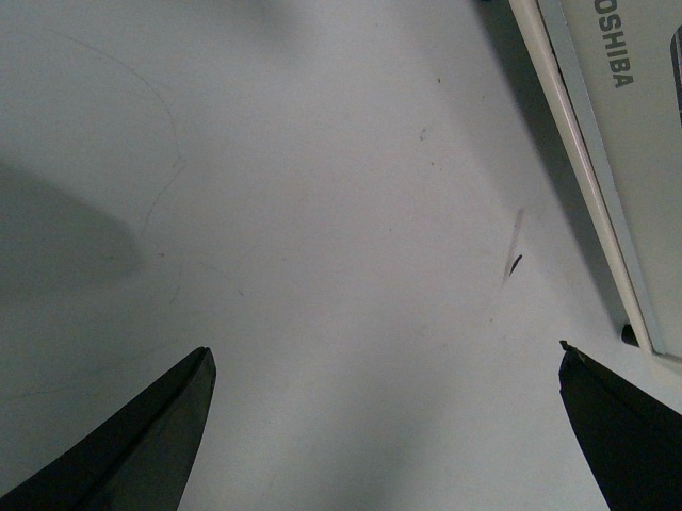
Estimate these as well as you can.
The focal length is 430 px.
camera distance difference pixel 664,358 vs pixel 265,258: 15.3 cm
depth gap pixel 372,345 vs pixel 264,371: 2.9 cm
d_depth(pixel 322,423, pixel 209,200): 4.1 cm
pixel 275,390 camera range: 14.3 cm
